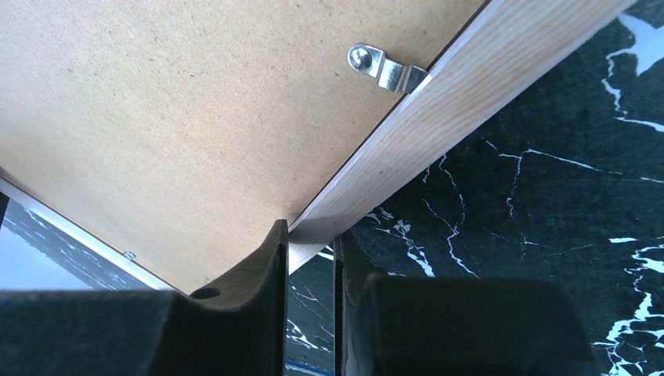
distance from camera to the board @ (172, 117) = 14.3 cm.
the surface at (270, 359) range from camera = 9.1 cm.
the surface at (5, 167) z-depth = 27.6 cm.
